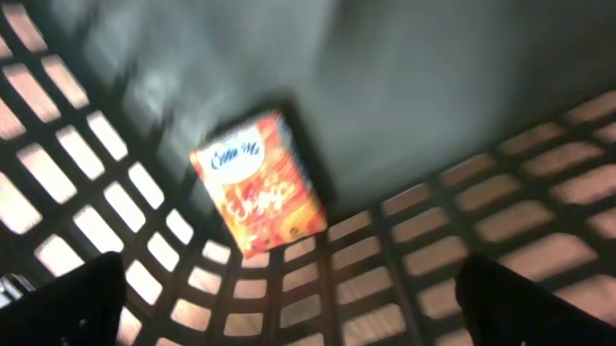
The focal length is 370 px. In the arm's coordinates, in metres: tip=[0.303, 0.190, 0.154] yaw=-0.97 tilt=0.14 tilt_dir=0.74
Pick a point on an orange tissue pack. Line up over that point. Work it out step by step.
Orange tissue pack: pixel (247, 164)
Where the gripper would land: (291, 139)
Gap right in the picture ≈ -0.023 m
Gap up in the picture ≈ -0.012 m
Picture right, in the arm's axes = (cos(yaw), sin(yaw)) = (cos(-0.97), sin(-0.97)) = (0.565, -0.825)
Picture up, in the arm's axes = (-sin(yaw), cos(yaw)) = (0.825, 0.565)
Move = gap right × picture right + gap up × picture up = -0.023 × (0.565, -0.825) + (-0.012) × (0.825, 0.565) = (-0.023, 0.012) m
Goal = tip + move = (0.303, 0.190) + (-0.023, 0.012) = (0.280, 0.202) m
Distance to move = √((-0.023)² + 0.012²) = 0.026 m
Lined up before moving (within 0.02 m)? 0.026 ≥ 0.02, so no
